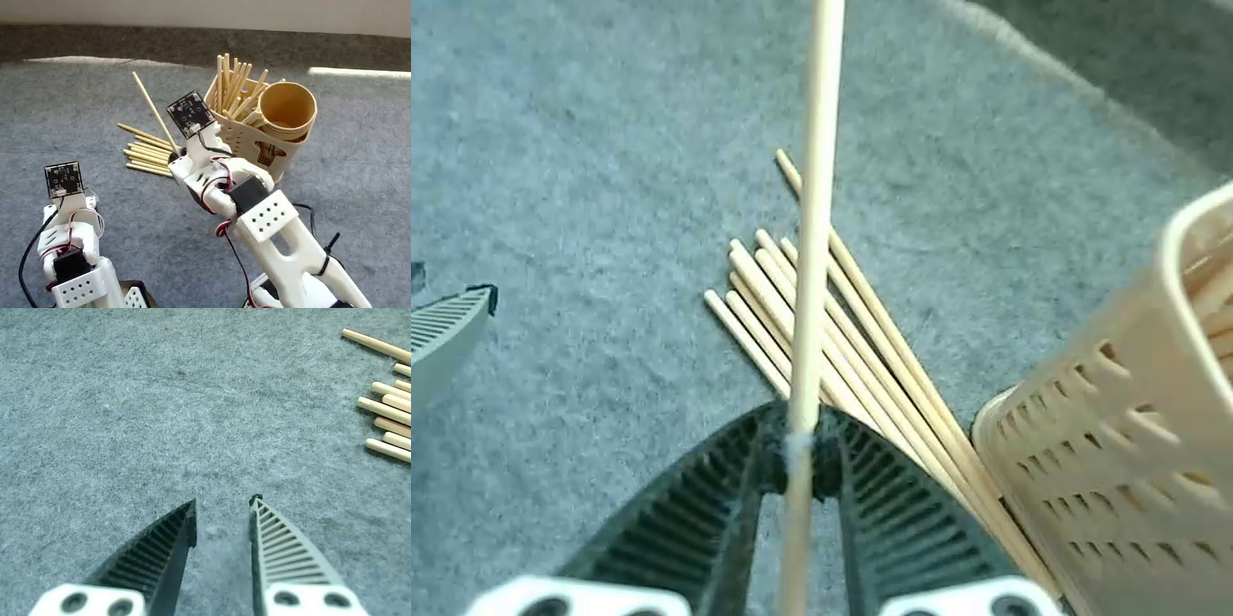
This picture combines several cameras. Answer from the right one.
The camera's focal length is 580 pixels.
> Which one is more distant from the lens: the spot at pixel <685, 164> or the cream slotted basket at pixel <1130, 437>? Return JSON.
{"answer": "spot at pixel <685, 164>"}
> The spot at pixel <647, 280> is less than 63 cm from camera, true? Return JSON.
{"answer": true}
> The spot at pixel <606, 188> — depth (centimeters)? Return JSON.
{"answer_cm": 29.0}
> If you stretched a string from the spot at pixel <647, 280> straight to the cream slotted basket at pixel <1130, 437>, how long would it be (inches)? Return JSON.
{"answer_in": 8.4}
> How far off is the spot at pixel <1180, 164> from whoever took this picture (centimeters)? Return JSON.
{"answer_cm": 30.0}
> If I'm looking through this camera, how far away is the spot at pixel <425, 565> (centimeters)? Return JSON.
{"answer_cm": 22.4}
